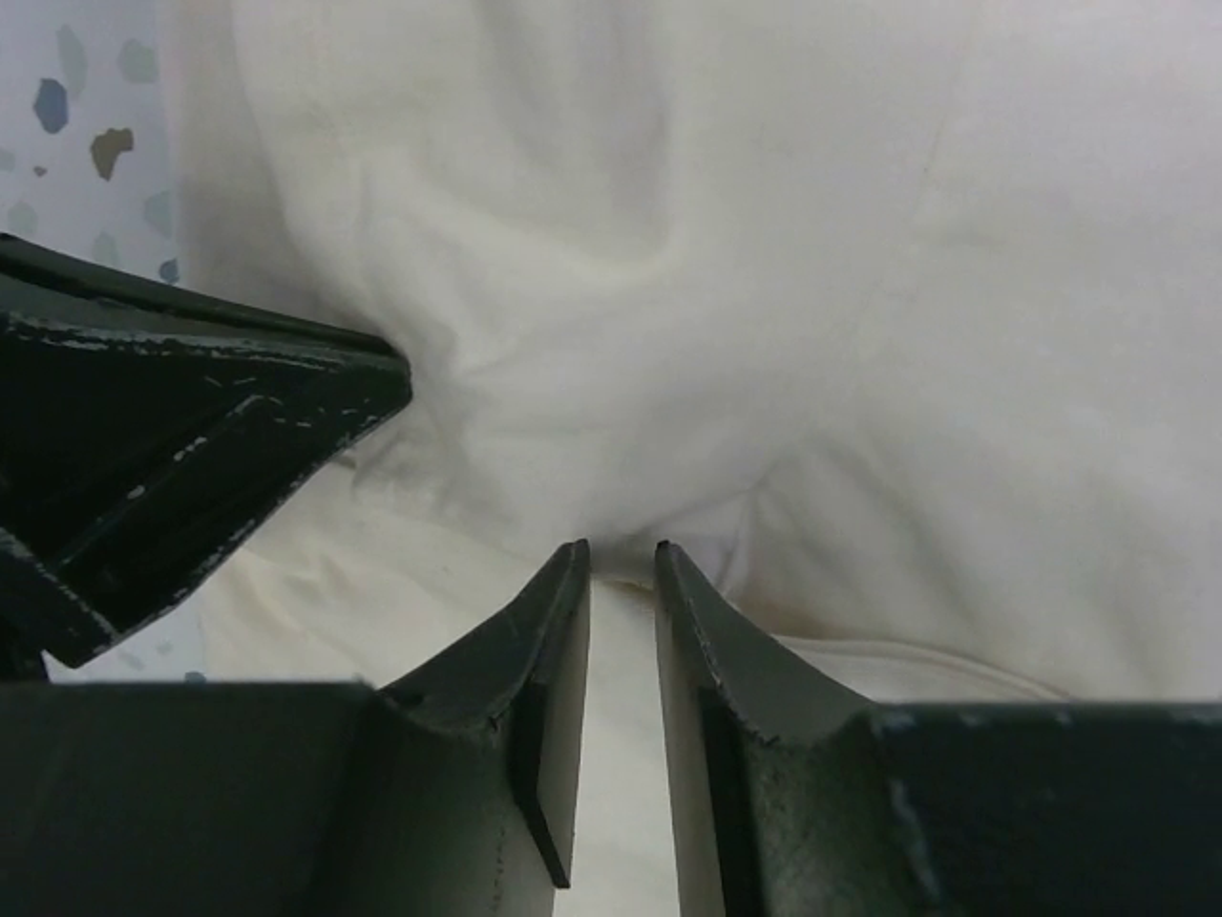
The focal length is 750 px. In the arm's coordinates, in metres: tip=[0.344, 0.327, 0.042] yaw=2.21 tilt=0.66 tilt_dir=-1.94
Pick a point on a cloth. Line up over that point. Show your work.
Cloth: pixel (825, 295)
Spot straight below the gripper: (660, 517)
Offset right in the image ≈ 0.031 m
Offset up in the image ≈ 0.050 m
Image right, in the arm's axes = (cos(yaw), sin(yaw)) = (cos(2.21), sin(2.21)) = (-0.597, 0.803)
Image up, in the arm's axes = (-sin(yaw), cos(yaw)) = (-0.803, -0.597)
Move = offset right × image right + offset up × image up = 0.031 × (-0.597, 0.803) + 0.050 × (-0.803, -0.597) = (-0.059, -0.005) m
New position = tip + move = (0.344, 0.327) + (-0.059, -0.005) = (0.285, 0.322) m
Length of the move = √((-0.059)² + (-0.005)²) = 0.059 m
Lined up already (within 0.02 m)? 0.059 ≥ 0.02, so no
